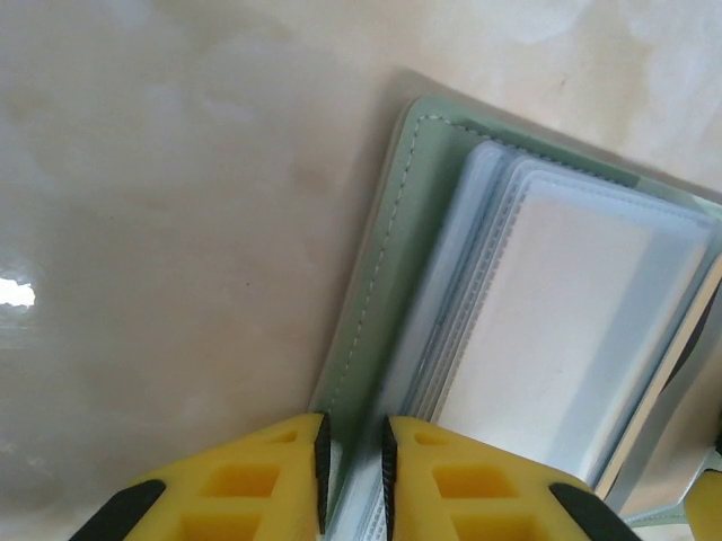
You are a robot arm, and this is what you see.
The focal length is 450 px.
> How far do you reckon the point at [270, 33] is from the point at [192, 459] in centimeters?
Around 6.8cm.
> How far does the camera sit from the point at [544, 125] in centimeters?
Around 9.0cm.
> How far is the point at [544, 125] from the point at [120, 104] in centimeters?
Around 7.8cm.
> depth from camera for the point at [120, 104]
I need it in centimeters.
Around 6.5cm.
> How far is the point at [389, 21] away from the point at [437, 345] in centimeters?
Around 5.9cm.
> Say the depth of the point at [270, 33]. I need it in centimeters.
Around 6.9cm.
> Looking at this photo, what's the depth of the point at [192, 459] in centimeters?
Around 7.0cm.
> Range to the point at [211, 393] in centimeters?
Around 8.5cm.
